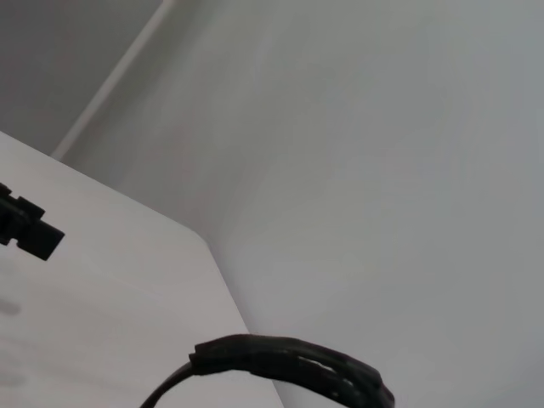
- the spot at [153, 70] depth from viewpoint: 124.4 cm
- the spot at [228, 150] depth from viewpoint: 84.0 cm
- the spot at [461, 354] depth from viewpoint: 43.7 cm
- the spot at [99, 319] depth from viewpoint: 41.6 cm
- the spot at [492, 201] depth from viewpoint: 47.9 cm
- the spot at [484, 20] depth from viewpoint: 58.5 cm
